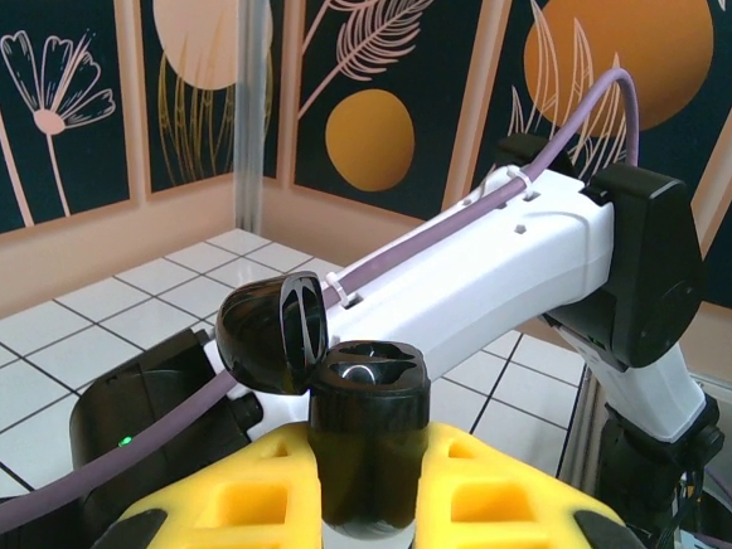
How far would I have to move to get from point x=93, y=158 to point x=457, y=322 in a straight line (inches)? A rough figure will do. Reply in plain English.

About 28 inches, straight-line.

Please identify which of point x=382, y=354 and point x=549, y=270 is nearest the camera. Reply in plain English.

Point x=382, y=354, by the look of it.

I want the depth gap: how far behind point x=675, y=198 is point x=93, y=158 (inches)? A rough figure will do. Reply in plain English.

Approximately 20 inches.

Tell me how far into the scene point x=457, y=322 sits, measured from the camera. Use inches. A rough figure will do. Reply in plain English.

It's roughly 8 inches from the lens.

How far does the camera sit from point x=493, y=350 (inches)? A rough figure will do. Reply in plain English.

Roughly 29 inches from the viewpoint.

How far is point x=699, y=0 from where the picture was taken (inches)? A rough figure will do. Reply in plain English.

About 24 inches.

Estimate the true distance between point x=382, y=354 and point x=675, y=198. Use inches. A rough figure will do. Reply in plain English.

roughly 7 inches

